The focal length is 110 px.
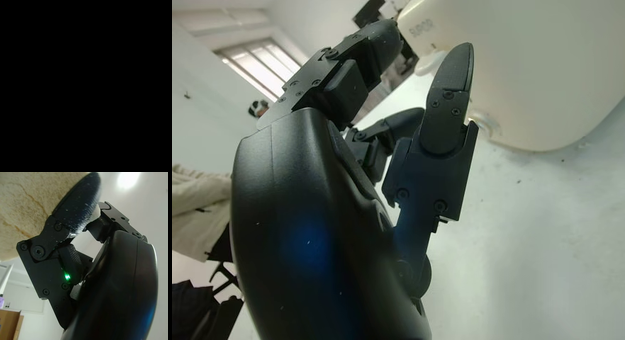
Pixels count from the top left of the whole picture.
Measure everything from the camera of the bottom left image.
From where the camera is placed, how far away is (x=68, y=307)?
7.6 cm

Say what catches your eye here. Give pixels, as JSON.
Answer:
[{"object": "bread", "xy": [16, 211]}]

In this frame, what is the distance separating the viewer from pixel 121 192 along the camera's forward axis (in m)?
3.164

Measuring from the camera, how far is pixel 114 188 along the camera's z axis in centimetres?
312.7

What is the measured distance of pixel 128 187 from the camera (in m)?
3.122

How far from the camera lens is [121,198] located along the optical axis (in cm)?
321.8

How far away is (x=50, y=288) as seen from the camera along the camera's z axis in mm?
77

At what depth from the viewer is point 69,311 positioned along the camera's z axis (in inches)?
3.04
